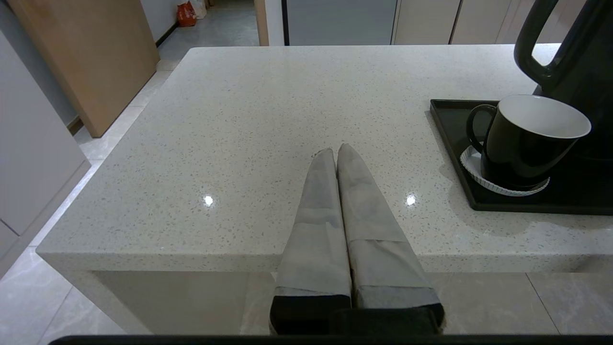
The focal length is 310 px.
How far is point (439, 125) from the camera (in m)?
0.479
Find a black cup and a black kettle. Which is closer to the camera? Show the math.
Black cup: pixel (537, 126), depth: about 33.5 cm
Black kettle: pixel (573, 79), depth: about 38.1 cm
Compare the depths: 33.5 < 38.1
Closer: black cup
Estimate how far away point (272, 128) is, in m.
0.497
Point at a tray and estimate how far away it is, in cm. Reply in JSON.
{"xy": [577, 193], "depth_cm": 38.3}
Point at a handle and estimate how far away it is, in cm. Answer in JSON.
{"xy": [484, 107], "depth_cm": 39.8}
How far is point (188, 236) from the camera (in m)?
0.345
